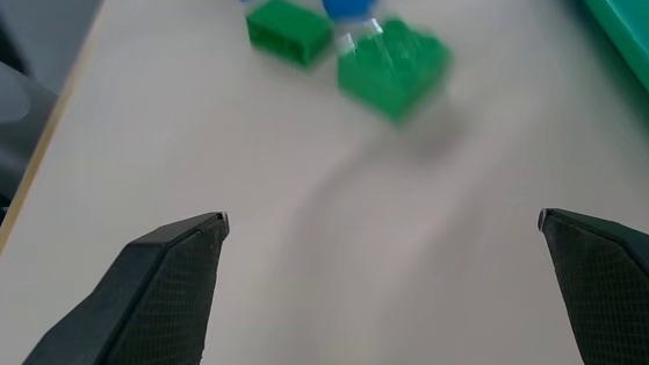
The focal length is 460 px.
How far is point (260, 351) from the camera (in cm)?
11.5
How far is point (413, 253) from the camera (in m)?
0.140
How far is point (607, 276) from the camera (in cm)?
7.7
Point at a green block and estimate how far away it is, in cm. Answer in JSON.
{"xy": [287, 30], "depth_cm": 18.5}
